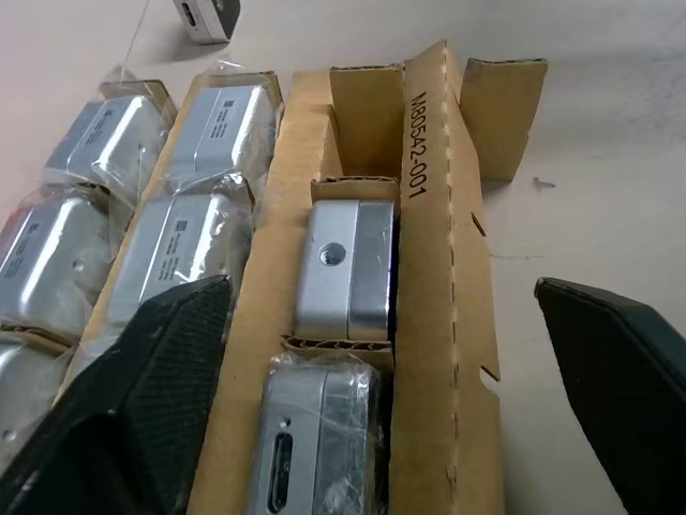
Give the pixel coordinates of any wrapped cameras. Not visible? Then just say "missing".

<177, 240>

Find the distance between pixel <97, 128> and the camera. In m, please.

Along the camera's viewing axis, pixel <97, 128> is 0.140 m out.

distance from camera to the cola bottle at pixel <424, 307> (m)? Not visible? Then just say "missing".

missing

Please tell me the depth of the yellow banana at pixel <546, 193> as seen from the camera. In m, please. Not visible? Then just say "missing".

missing

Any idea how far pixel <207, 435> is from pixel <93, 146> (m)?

Measured point to point, pixel <207, 435> and pixel <93, 146> are 0.101 m apart.

